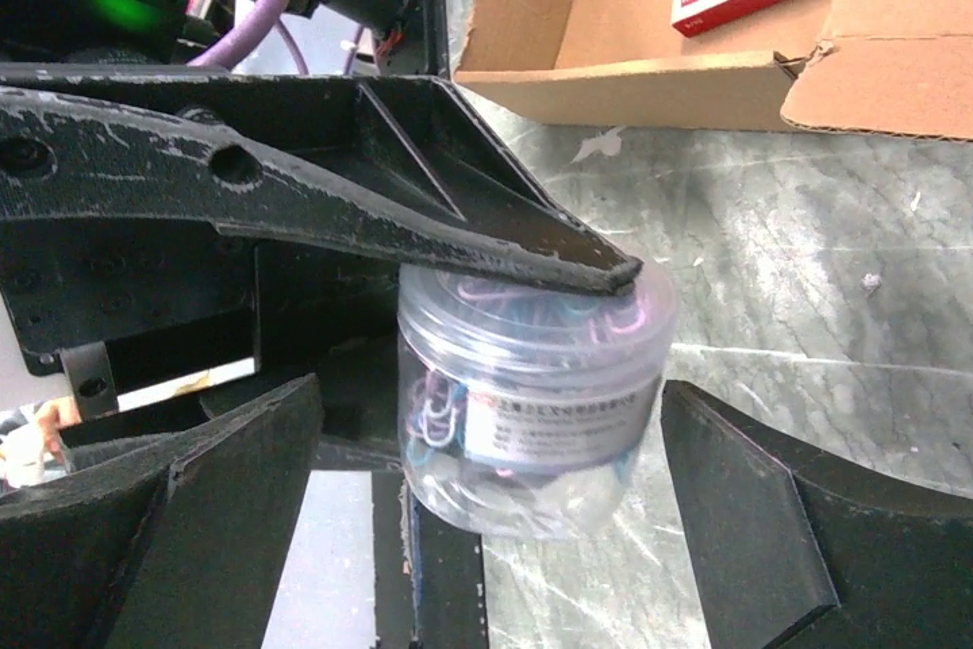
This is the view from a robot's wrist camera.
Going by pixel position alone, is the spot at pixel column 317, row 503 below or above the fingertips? below
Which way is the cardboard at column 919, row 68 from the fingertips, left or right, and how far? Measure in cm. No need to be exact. 10 cm to the right
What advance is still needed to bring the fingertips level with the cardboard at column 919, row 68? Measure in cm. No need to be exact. 5 cm
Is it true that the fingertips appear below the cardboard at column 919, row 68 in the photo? yes
